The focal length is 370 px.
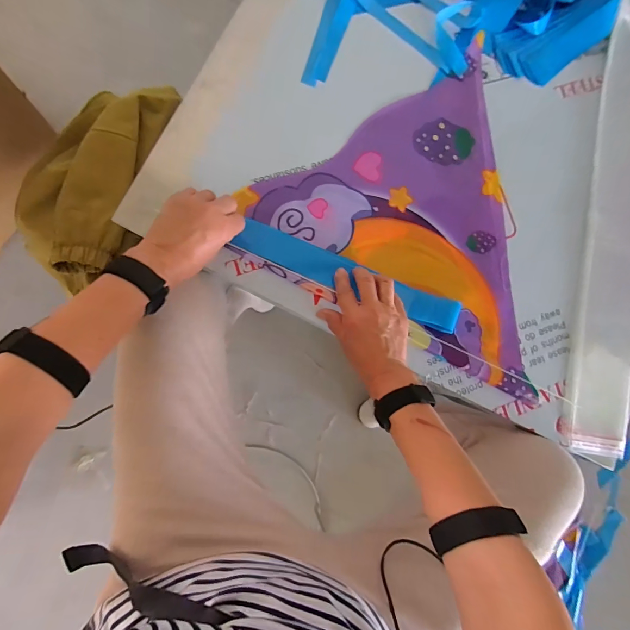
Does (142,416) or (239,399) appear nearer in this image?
(142,416)

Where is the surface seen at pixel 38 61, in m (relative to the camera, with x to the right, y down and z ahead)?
(-0.622, -0.569, 0.816)

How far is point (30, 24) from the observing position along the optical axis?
83.2cm

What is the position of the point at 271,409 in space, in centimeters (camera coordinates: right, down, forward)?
(-11.0, 23.8, 92.3)

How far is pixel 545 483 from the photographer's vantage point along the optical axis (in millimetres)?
462

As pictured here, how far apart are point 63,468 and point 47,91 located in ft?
2.717

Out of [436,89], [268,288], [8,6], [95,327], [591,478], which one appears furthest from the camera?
[591,478]

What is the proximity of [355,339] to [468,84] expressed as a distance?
0.441 m

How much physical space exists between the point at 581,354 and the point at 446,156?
0.354 m

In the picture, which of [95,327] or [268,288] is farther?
[268,288]

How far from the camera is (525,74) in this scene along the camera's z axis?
59.0 centimetres

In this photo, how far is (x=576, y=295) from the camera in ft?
1.831

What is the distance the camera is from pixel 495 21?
22.50 inches

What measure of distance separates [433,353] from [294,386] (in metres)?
0.502

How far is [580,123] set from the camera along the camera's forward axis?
58.6 centimetres

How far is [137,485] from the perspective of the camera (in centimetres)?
39.2

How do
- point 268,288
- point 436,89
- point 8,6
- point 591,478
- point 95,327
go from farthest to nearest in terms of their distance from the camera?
point 591,478 → point 8,6 → point 436,89 → point 268,288 → point 95,327

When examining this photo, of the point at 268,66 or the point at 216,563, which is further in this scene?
the point at 268,66

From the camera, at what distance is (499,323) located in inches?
21.01

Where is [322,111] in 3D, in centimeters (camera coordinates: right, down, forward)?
(1.0, -29.4, 53.2)

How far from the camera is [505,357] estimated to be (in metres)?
0.533

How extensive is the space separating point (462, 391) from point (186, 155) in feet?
1.655

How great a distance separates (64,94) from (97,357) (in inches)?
32.93
